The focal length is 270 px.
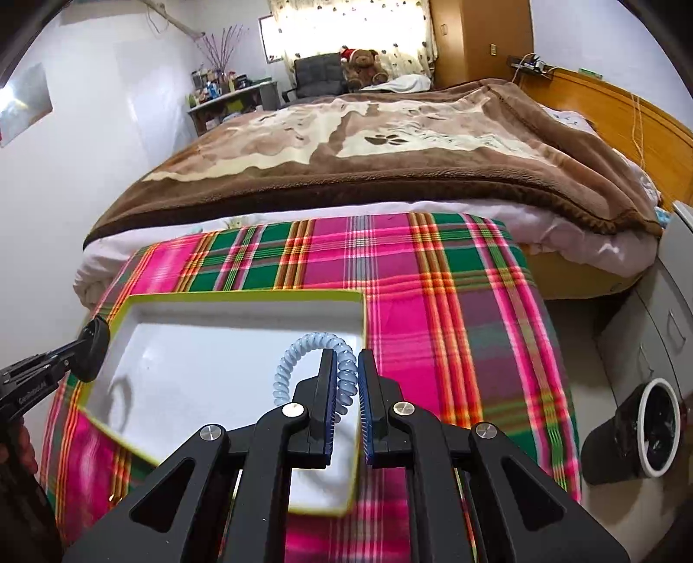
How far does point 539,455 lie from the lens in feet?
0.391

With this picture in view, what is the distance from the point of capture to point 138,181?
67.4cm

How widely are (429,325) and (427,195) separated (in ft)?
0.890

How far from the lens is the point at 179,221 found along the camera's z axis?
0.482 m

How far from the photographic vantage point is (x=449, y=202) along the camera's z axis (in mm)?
391

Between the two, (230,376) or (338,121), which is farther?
(338,121)

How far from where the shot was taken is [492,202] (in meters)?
0.378

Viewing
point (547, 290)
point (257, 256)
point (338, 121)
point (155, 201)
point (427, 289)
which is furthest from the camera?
point (338, 121)

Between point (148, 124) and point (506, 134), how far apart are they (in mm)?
2186

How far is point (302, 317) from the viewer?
0.217 m

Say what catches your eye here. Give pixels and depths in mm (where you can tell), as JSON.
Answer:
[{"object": "black bin", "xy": [641, 438]}, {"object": "brown blanket", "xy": [368, 143], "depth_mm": 691}, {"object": "pale blue spiral bracelet", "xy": [299, 353]}, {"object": "wristband", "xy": [93, 349]}]

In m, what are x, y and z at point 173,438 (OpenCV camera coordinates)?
(-0.140, 0.120, 0.160)

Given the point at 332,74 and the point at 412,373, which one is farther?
the point at 332,74

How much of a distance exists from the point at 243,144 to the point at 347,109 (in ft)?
1.795

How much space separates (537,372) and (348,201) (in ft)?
1.193

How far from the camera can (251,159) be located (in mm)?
690

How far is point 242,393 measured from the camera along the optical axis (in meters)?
0.186

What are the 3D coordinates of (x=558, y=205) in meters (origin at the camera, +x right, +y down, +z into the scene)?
(0.389, -0.154, 0.349)
